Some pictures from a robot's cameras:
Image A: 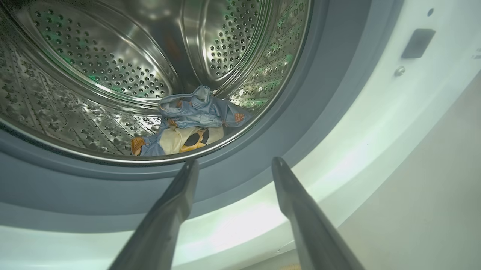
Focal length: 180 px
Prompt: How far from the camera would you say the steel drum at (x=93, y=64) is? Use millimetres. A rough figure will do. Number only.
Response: 364

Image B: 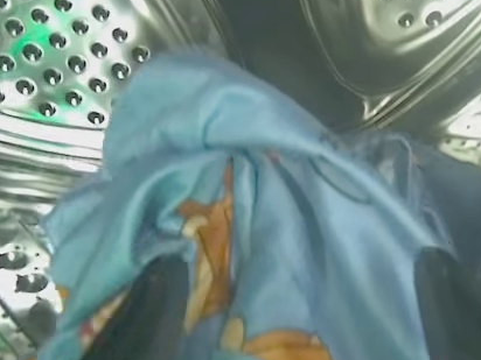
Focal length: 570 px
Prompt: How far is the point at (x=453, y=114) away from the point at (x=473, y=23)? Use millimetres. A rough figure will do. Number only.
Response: 44

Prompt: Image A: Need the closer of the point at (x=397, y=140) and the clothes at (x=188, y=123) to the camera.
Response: point at (x=397, y=140)

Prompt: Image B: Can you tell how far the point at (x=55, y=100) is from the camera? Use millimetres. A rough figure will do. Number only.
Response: 278

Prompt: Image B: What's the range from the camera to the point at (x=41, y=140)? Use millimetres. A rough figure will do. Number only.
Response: 284

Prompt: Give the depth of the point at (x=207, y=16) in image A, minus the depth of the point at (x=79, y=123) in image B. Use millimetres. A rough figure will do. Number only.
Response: 98

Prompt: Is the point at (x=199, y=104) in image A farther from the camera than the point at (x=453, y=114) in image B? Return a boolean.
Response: true

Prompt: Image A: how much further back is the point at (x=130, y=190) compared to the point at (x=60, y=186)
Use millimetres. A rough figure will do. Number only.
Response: 31

